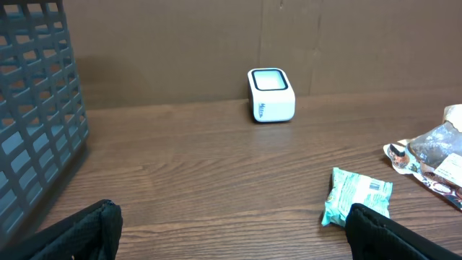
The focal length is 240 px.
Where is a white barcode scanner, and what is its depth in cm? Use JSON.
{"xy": [271, 96], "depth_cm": 48.7}
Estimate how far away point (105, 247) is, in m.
0.087
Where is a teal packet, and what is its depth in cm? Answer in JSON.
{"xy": [356, 188], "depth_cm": 30.0}
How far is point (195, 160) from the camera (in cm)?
40.2
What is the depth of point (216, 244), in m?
0.266
